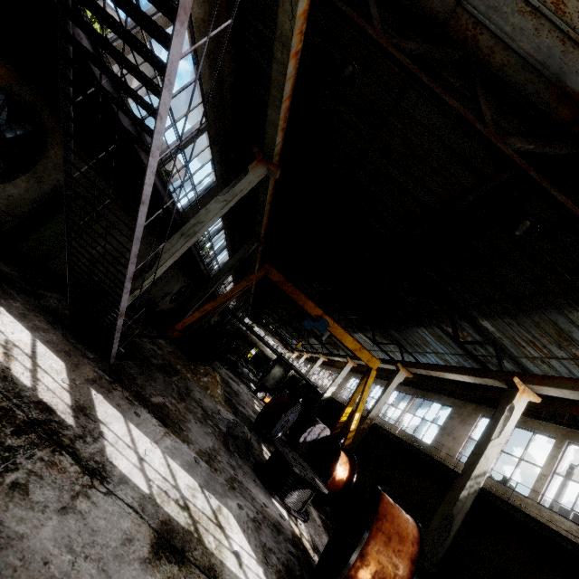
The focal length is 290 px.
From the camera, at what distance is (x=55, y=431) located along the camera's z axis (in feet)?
12.3

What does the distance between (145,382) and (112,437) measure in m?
3.22

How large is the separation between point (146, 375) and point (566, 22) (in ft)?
37.5

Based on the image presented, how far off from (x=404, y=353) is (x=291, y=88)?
18.8 meters

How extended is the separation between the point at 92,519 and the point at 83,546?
13.4 inches

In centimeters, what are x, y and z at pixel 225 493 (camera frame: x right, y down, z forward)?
(-127, 407, 577)

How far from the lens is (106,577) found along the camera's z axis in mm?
2678

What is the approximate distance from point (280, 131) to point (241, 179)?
209 cm

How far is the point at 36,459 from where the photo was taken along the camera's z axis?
3.19 meters

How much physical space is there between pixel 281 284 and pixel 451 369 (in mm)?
10085

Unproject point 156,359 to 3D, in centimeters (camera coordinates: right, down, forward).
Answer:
(-473, 250, 1033)

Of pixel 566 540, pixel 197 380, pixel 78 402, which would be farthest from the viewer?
pixel 197 380

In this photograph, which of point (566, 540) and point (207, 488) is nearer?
point (207, 488)

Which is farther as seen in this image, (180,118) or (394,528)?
(180,118)

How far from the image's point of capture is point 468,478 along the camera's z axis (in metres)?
9.45

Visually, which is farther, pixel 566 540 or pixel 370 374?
pixel 370 374

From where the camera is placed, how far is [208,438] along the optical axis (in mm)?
7617

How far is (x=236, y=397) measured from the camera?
16062 mm

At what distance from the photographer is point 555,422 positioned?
37.8 feet

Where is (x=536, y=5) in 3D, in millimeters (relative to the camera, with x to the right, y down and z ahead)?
(4131, -4753, 4852)

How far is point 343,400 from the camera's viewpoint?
97.3 ft

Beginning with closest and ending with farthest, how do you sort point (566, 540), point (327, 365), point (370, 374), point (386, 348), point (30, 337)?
point (30, 337) → point (566, 540) → point (370, 374) → point (386, 348) → point (327, 365)

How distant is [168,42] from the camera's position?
94.6 inches
